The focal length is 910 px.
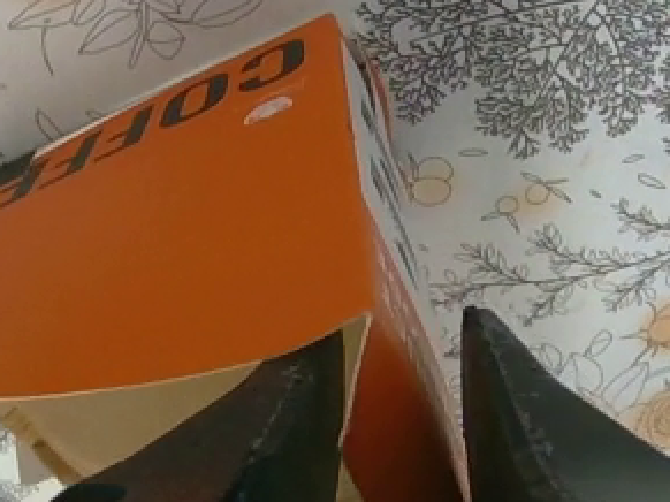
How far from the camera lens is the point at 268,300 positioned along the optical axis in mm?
136

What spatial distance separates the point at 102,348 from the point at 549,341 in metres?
0.166

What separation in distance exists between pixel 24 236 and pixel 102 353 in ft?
0.205

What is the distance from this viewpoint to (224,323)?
13.7 cm

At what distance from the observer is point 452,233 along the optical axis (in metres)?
0.258

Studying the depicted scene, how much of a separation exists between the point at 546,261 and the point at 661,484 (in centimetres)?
19.2

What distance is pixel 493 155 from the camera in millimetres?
246

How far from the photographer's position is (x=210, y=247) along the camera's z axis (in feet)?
0.512

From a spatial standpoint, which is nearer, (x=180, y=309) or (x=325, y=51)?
(x=180, y=309)

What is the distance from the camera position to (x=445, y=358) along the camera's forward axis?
278mm

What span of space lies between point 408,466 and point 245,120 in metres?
0.087

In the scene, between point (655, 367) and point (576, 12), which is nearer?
point (576, 12)

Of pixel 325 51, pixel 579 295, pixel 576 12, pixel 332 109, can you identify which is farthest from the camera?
pixel 579 295

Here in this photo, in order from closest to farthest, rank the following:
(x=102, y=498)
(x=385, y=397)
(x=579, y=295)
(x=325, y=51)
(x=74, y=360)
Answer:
(x=102, y=498)
(x=385, y=397)
(x=74, y=360)
(x=325, y=51)
(x=579, y=295)

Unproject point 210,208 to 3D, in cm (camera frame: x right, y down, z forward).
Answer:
(-2.3, -0.8, 16.7)

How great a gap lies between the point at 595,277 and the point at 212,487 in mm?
208

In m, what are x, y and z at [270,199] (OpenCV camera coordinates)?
(-0.011, -0.009, 0.159)

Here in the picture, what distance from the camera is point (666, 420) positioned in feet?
0.972

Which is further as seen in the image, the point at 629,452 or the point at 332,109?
the point at 332,109

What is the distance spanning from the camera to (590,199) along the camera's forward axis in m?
0.253

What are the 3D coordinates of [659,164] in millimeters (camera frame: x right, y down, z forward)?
(92, -24, 248)

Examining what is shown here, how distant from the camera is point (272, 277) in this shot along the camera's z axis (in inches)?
5.50

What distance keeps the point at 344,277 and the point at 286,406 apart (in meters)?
0.033
